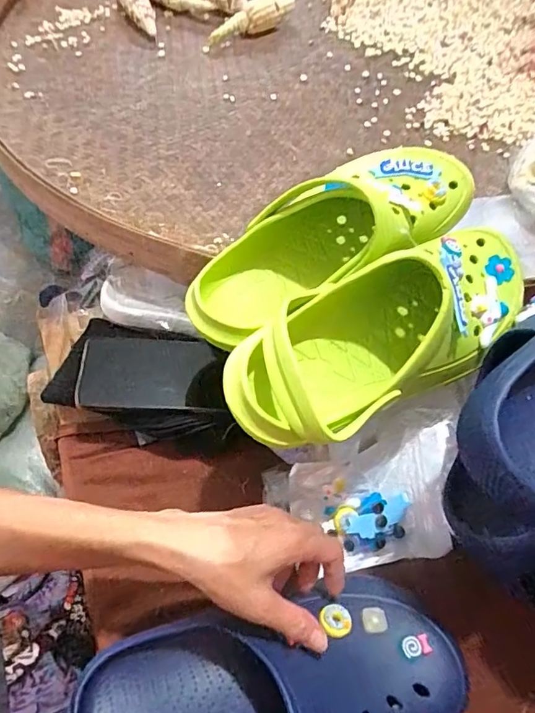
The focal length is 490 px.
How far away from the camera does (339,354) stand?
39.8 centimetres

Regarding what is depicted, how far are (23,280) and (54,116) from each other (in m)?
0.930

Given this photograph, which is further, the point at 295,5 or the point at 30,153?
the point at 295,5

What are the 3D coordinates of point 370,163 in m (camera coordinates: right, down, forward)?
(0.096, -0.181, 0.459)

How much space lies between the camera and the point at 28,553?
1.053ft

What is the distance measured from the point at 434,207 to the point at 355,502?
0.277 metres

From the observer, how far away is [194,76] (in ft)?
2.678

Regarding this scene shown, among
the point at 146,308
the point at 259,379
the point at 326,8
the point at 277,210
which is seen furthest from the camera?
the point at 326,8

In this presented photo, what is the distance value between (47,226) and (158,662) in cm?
124.6

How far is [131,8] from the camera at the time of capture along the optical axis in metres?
0.881

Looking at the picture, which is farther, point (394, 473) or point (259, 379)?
point (394, 473)

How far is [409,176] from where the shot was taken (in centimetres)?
45.0

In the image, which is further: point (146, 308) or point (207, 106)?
point (207, 106)

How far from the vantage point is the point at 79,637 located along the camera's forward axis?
481mm

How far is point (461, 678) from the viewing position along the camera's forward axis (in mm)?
362

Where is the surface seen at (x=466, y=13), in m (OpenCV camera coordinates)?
(0.386, -0.666, 0.951)

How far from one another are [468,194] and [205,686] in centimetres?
47.4

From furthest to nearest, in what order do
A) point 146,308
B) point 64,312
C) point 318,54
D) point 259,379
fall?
point 318,54 > point 64,312 > point 146,308 > point 259,379

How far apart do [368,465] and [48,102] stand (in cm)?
73.8

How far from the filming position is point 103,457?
489 millimetres

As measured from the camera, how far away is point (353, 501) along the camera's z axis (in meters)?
0.450

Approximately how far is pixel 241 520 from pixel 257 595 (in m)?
0.049

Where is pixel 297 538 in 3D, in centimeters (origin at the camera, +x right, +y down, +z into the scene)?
(2.1, 12.8, 34.3)
